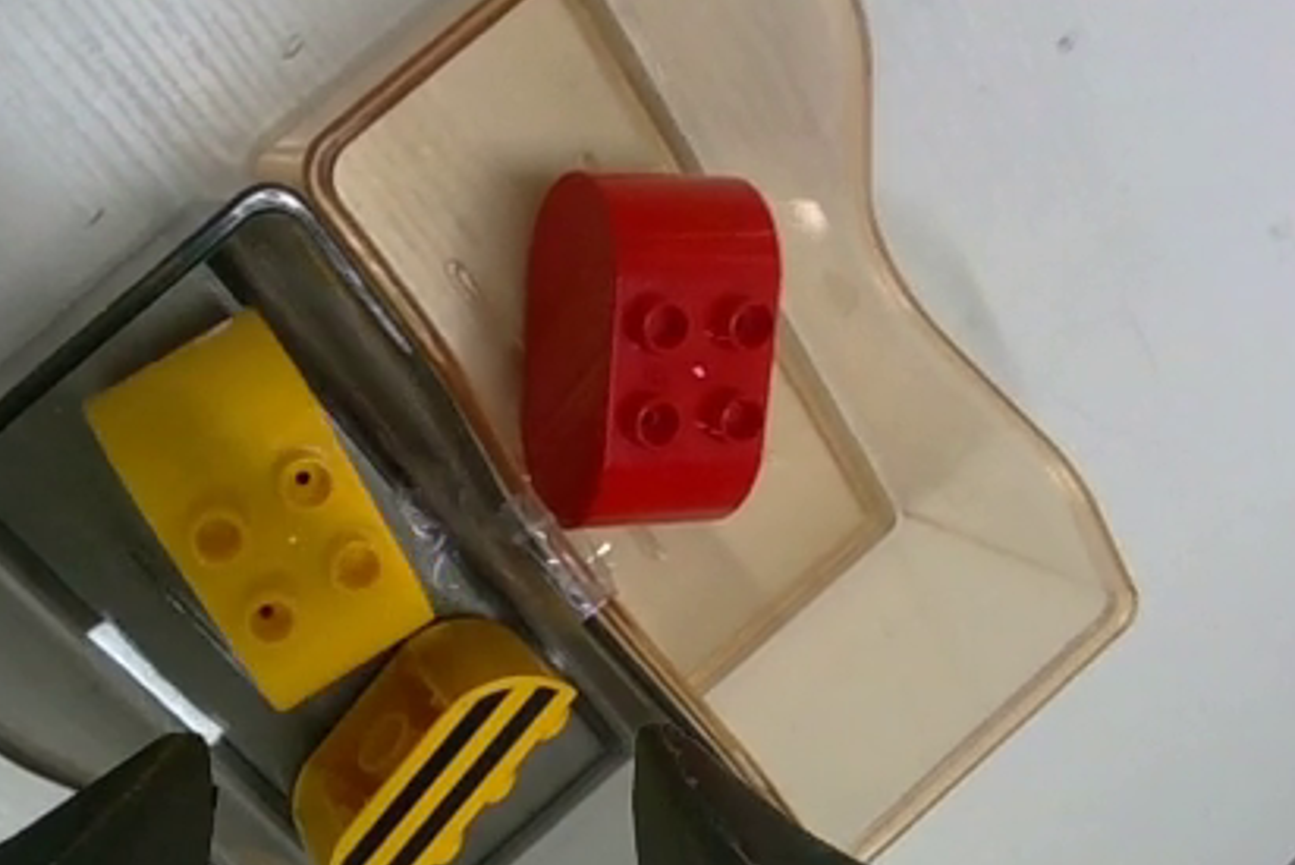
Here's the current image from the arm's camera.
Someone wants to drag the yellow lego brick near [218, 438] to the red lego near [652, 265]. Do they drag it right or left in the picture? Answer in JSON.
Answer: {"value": "right"}
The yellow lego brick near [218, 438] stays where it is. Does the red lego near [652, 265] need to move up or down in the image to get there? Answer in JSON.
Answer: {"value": "down"}
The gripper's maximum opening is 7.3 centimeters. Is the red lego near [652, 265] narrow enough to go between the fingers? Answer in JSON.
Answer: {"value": true}
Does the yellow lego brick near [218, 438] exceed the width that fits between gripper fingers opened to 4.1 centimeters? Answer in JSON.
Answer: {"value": false}
